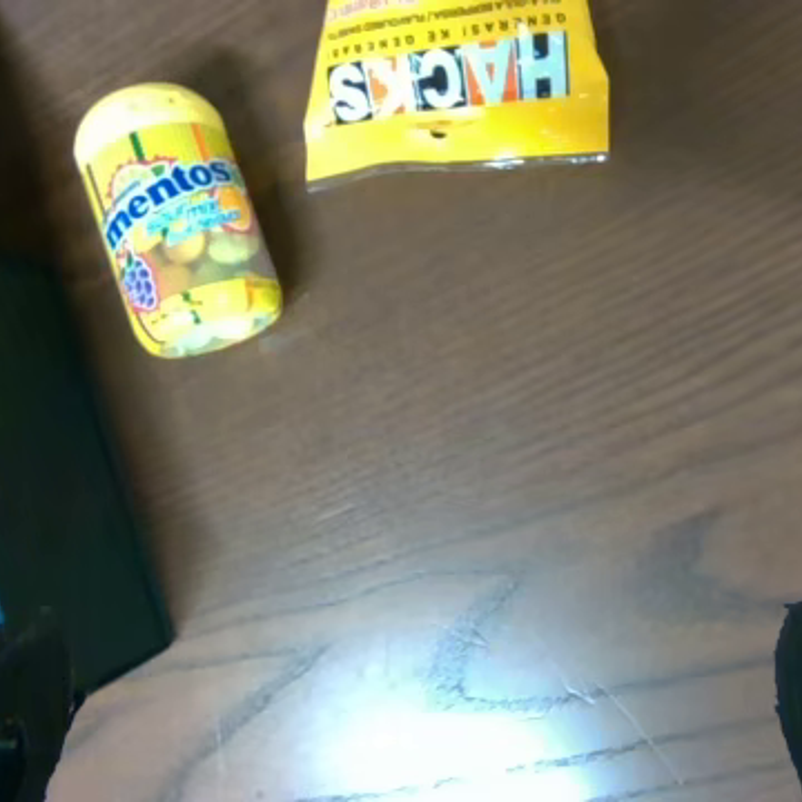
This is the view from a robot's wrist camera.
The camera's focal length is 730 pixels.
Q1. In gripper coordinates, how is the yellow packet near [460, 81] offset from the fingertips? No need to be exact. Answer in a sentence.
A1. The yellow packet near [460, 81] is 2 cm right, 7 cm up and 21 cm forward.

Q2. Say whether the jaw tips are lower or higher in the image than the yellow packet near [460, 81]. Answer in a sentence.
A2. In the image, the jaw tips appear lower than the yellow packet near [460, 81].

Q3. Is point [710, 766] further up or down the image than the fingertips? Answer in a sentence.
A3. In the image, point [710, 766] appears further down.

